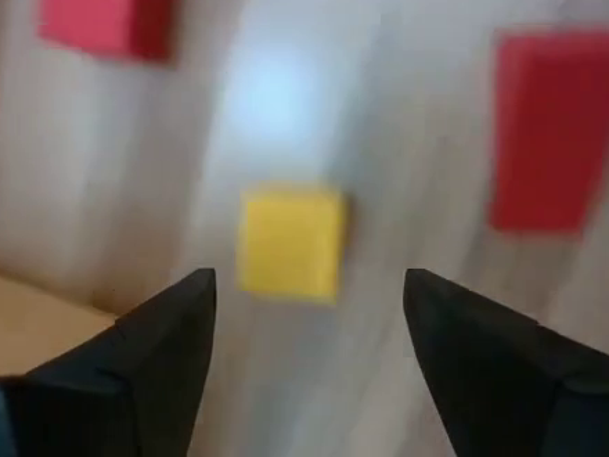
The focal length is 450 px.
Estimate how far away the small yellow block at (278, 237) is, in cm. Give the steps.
True size ~ 3.0 cm
Edge pixels: (239, 232), (343, 247)
Size in pixels = sqrt((343 - 239)**2 + (247 - 232)**2) = 105 px
Depth = focal length * true size / size in pixels = 450 * 3.0 / 105 = 12.9 cm
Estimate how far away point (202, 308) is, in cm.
8.9
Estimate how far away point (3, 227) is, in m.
0.174
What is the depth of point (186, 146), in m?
0.157
